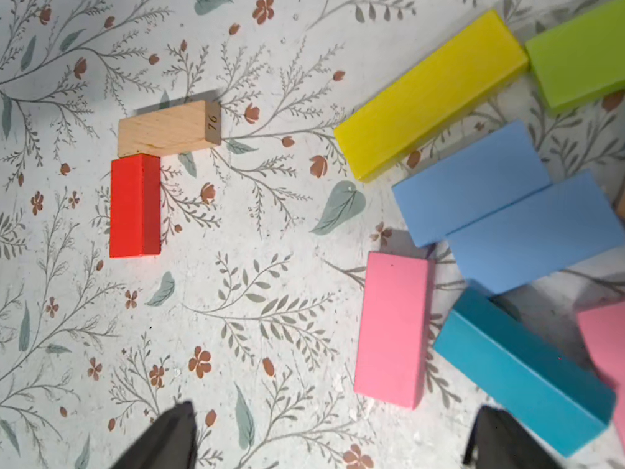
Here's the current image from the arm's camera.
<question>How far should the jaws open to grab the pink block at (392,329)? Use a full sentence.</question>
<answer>To fit around the pink block at (392,329), the fingers should spread 1.2 in.</answer>
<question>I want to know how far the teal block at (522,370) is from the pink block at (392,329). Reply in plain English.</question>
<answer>Straight-line distance, the teal block at (522,370) to the pink block at (392,329): 2.2 in.</answer>
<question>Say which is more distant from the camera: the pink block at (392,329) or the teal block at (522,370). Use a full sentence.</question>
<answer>Between the pink block at (392,329) and the teal block at (522,370), the one lying at greater depth is the pink block.</answer>
